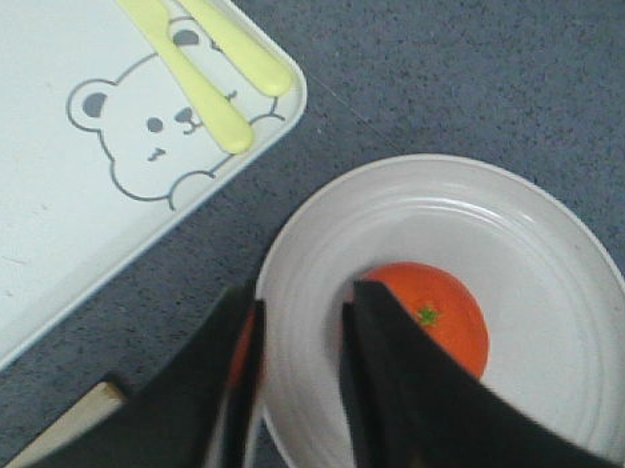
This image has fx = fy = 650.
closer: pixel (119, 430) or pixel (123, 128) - Pixel (119, 430)
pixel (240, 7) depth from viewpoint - 0.419 meters
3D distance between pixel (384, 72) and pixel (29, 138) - 0.218 meters
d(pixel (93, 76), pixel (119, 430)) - 0.359 meters
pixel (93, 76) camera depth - 0.392 meters
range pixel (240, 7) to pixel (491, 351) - 0.261 meters
